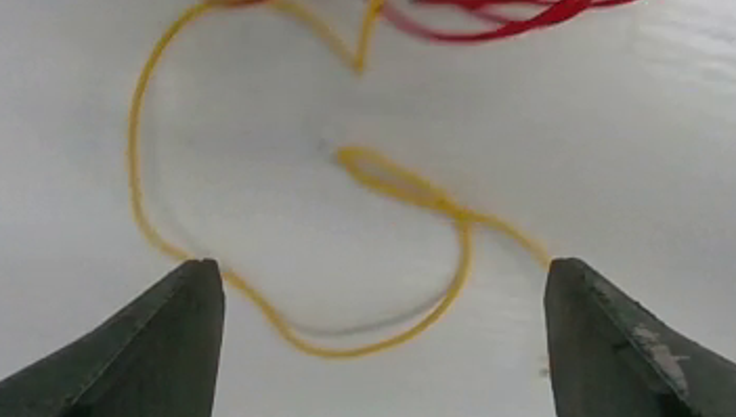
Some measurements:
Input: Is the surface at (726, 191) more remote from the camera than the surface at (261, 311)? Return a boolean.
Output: False
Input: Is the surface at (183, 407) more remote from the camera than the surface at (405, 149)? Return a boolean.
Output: False
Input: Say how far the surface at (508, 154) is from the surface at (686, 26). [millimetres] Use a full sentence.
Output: Between the surface at (508, 154) and the surface at (686, 26), the distance is 49 mm.
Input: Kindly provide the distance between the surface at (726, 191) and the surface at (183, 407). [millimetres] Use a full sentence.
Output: The surface at (726, 191) and the surface at (183, 407) sit about 142 mm from each other.
